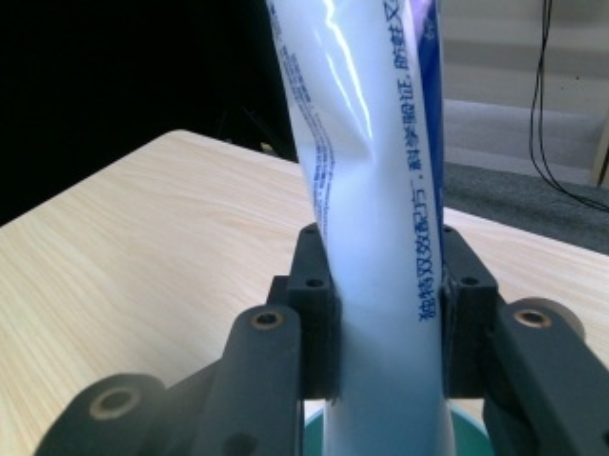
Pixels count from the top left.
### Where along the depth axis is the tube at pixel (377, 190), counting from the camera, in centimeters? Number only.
7.0

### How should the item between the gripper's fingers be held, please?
Gently, without squeezing it hard.

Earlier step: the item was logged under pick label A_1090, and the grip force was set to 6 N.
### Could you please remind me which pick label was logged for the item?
A_1090

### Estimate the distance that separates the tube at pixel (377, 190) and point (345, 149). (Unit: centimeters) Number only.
0.9

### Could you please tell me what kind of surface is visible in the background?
It is a tabletop with a light wood-grain finish.

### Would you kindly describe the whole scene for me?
A dark gripper is holding a shiny white and blue tube printed with Chinese text. Behind it is a light wood-grain tabletop, with a very dark area at the upper left and some thin black cables at the upper right. Part of a green, rounded object can be seen at the bottom, behind the tube.

